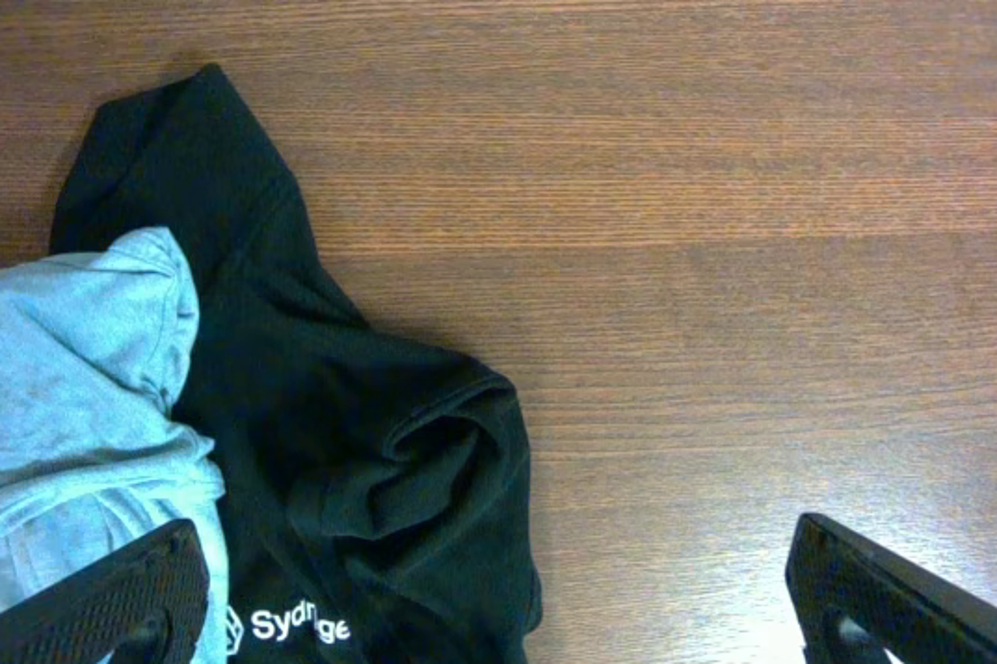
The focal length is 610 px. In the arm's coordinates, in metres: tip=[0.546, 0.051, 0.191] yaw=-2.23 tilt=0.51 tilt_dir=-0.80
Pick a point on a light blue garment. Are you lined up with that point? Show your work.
Light blue garment: at (56, 465)
Spot straight below the gripper: (469, 432)
Error right in the image ≈ -0.163 m
Error up in the image ≈ -0.012 m
Image right, in the arm's axes = (cos(yaw), sin(yaw)) = (cos(-2.23), sin(-2.23)) = (-0.612, -0.790)
Image up, in the arm's axes = (-sin(yaw), cos(yaw)) = (0.790, -0.612)
Move = error right * image right + error up * image up = -0.163 * (-0.612, -0.790) + (-0.012) * (0.790, -0.612) = (0.090, 0.136) m
Target = tip + move = (0.546, 0.051) + (0.090, 0.136) = (0.636, 0.187) m
Length of the move = sqrt(0.090^2 + 0.136^2) = 0.163 m
Lined up (within 0.02 m)? 0.163 >= 0.02, so no
